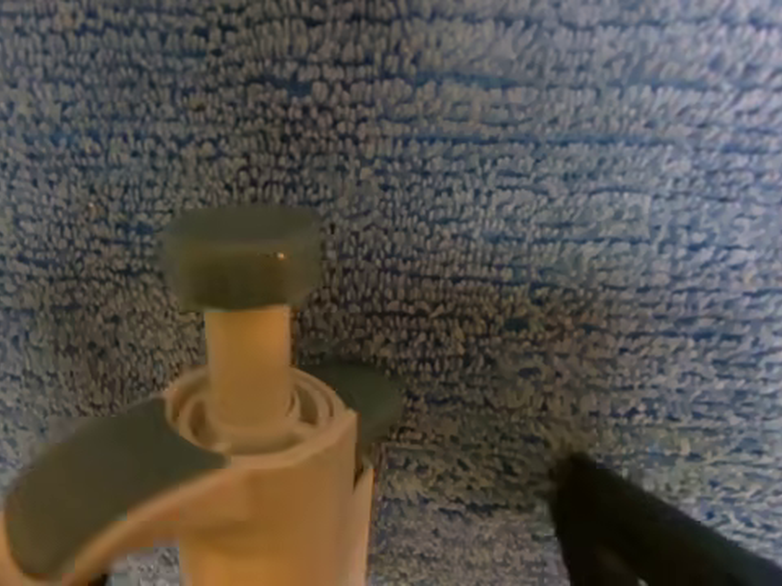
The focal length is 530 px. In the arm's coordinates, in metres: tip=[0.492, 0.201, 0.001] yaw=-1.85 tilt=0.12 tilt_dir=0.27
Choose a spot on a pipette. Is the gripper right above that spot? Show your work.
Pipette: at (251, 474)
Spot straight below the gripper: (325, 490)
Offset right in the image ≈ -0.006 m
Offset up in the image ≈ 0.024 m
Image right, in the arm's axes = (cos(yaw), sin(yaw)) = (cos(-1.85), sin(-1.85)) = (-0.276, -0.961)
Image up, in the arm's axes = (-sin(yaw), cos(yaw)) = (0.961, -0.276)
Move = offset right × image right + offset up × image up = -0.006 × (-0.276, -0.961) + 0.024 × (0.961, -0.276) = (0.025, -0.001) m
New position = tip + move = (0.492, 0.201) + (0.025, -0.001) = (0.517, 0.200) m
Distance to move = √(0.025² + (-0.001)²) = 0.025 m
Lined up (within 0.02 m)? 0.025 ≥ 0.02, so no
